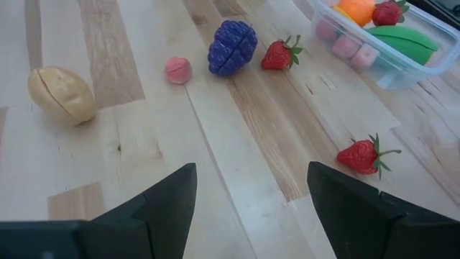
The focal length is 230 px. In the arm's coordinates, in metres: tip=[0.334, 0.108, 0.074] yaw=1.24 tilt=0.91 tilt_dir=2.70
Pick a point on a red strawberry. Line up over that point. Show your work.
Red strawberry: at (389, 11)
Going straight down, the gripper lands at: (226, 213)
Error right in the picture ≈ 0.197 m
Error up in the picture ≈ 0.241 m
Picture right, in the arm's axes = (cos(yaw), sin(yaw)) = (cos(1.24), sin(1.24)) = (0.325, 0.946)
Picture up, in the arm's axes = (-sin(yaw), cos(yaw)) = (-0.946, 0.325)
Move = error right × picture right + error up × picture up = 0.197 × (0.325, 0.946) + 0.241 × (-0.946, 0.325) = (-0.164, 0.265) m
Goal = tip + move = (0.334, 0.108) + (-0.164, 0.265) = (0.170, 0.373) m
Distance to move = √((-0.164)² + 0.265²) = 0.312 m
Lined up before moving (within 0.02 m)? 0.312 ≥ 0.02, so no
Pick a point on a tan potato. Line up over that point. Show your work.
Tan potato: at (60, 92)
Going straight down, the gripper lands at: (226, 213)
Error right in the picture ≈ -0.142 m
Error up in the picture ≈ 0.082 m
Picture right, in the arm's axes = (cos(yaw), sin(yaw)) = (cos(1.24), sin(1.24)) = (0.325, 0.946)
Picture up, in the arm's axes = (-sin(yaw), cos(yaw)) = (-0.946, 0.325)
Move = error right × picture right + error up × picture up = -0.142 × (0.325, 0.946) + 0.082 × (-0.946, 0.325) = (-0.124, -0.108) m
Goal = tip + move = (0.334, 0.108) + (-0.124, -0.108) = (0.210, 0.000) m
Distance to move = √((-0.124)² + (-0.108)²) = 0.164 m
Lined up before moving (within 0.02 m)? 0.164 ≥ 0.02, so no
